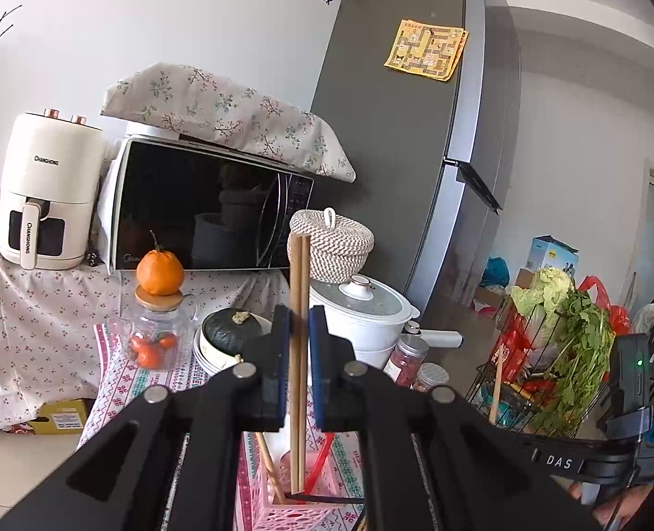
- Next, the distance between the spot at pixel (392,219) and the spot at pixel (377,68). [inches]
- approximately 19.0 inches
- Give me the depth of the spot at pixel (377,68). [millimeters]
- approximately 728 millimeters
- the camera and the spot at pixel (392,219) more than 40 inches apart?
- no
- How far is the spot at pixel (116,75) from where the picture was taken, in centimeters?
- approximately 47.4 centimeters
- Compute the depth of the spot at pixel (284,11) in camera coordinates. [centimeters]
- approximately 69.9 centimeters
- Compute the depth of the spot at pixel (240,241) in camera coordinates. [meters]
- approximately 0.613 meters
